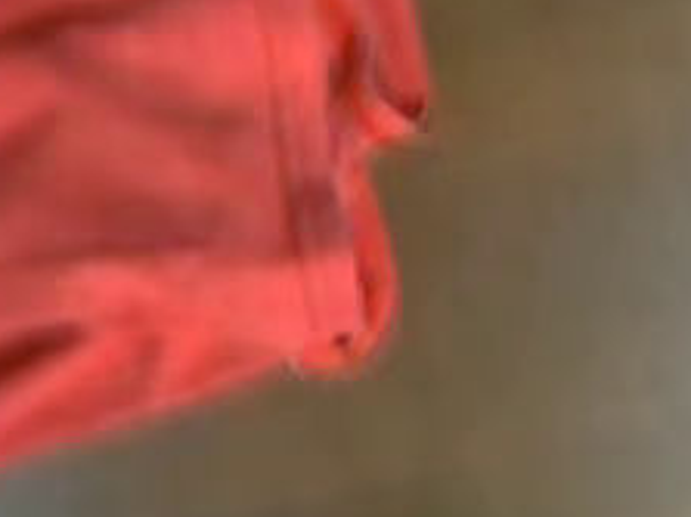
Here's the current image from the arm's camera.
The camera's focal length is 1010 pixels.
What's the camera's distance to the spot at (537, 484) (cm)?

Approx. 31.5 cm

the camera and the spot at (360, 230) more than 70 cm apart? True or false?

False

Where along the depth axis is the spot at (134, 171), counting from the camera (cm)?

Approx. 28.4 cm

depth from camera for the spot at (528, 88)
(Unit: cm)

Approx. 28.4 cm

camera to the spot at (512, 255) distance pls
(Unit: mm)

Approx. 297 mm

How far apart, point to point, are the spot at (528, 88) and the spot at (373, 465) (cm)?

Approx. 12.8 cm

